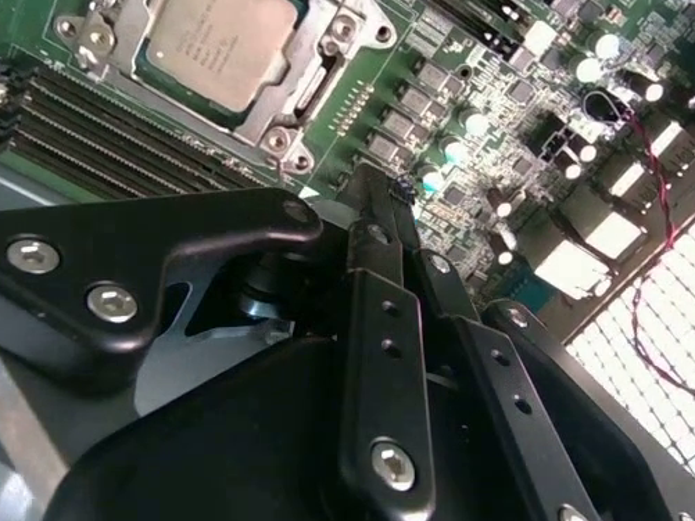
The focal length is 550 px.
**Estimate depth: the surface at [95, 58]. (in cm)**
Approximately 18.7 cm.

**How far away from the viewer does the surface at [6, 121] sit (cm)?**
Roughly 18.9 cm from the viewpoint.

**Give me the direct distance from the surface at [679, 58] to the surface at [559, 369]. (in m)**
Estimated: 0.146 m.

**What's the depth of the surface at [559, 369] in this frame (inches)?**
Roughly 4.2 in from the viewpoint.

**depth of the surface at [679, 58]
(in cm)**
The camera is 19.1 cm from the surface at [679, 58].

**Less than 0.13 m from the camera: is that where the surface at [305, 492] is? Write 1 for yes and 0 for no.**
1

